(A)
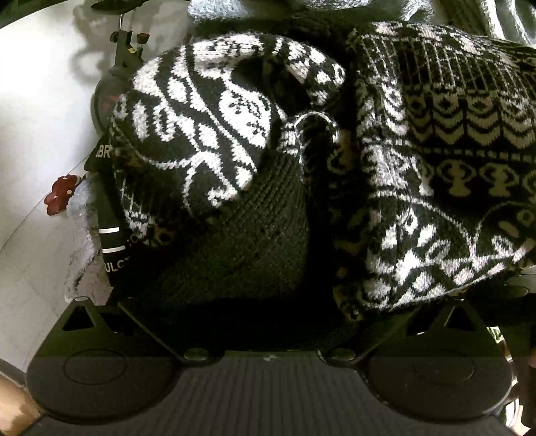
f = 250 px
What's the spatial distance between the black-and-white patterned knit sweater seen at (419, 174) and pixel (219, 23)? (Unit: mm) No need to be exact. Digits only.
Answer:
161
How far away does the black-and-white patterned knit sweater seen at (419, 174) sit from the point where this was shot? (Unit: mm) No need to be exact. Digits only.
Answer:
85
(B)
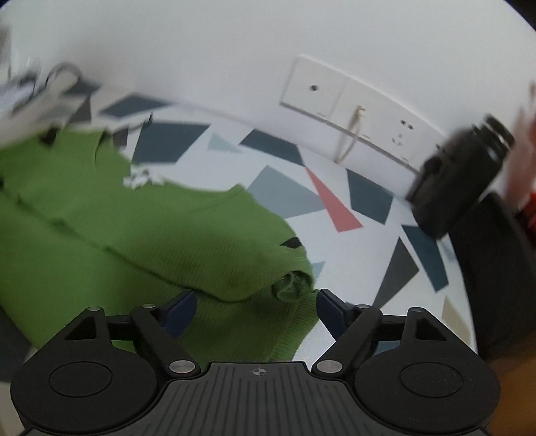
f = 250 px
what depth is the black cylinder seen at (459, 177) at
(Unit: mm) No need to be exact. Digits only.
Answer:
296
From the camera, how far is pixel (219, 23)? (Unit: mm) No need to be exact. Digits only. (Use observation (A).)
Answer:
134
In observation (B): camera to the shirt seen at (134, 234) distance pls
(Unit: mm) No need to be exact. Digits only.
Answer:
191
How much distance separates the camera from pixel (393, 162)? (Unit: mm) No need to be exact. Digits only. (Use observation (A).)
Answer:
85
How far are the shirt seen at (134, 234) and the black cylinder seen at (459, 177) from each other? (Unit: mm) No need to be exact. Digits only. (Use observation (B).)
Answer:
447
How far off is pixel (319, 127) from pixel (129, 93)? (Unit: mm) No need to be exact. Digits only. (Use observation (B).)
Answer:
378
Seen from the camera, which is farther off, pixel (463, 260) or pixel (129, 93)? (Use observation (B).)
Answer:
pixel (129, 93)
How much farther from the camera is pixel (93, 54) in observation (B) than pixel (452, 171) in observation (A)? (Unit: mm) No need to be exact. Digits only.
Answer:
270
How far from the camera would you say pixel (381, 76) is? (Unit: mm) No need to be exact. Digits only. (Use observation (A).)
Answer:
91
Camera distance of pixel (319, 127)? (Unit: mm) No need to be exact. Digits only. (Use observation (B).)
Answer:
395
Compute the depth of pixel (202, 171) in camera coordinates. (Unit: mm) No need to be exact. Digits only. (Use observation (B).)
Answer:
303
